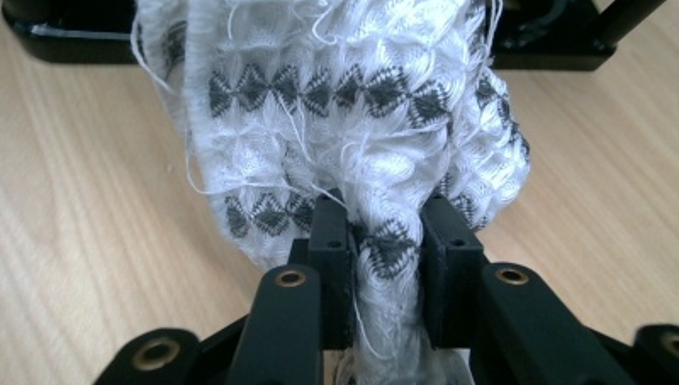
Input: Find the distance between the spot at pixel (510, 22) and the camera. Answer in a sentence.
Output: The depth is 17.9 cm.
Input: At what distance from the camera does the spot at pixel (7, 117) appear? Tell me briefly.
Output: Approximately 12.0 cm.
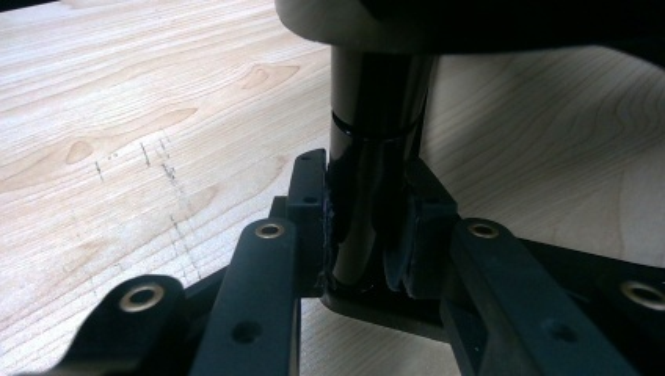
Input: Find the distance between the spot at pixel (574, 285) and the camera. Answer in a sentence.
Output: The depth is 6.5 cm.
Input: At what distance from the camera does the spot at pixel (201, 141) appear? Tell me briefly.
Output: Approximately 16.6 cm.
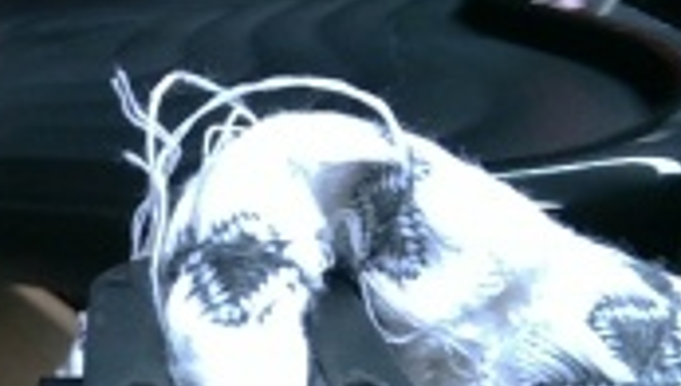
Input: Find the distance between the spot at pixel (194, 301) and the camera. Answer in a sentence.
Output: The depth is 8.6 cm.
Input: At what distance from the camera does the spot at pixel (604, 202) appear? Tell me briefly.
Output: Approximately 15.9 cm.
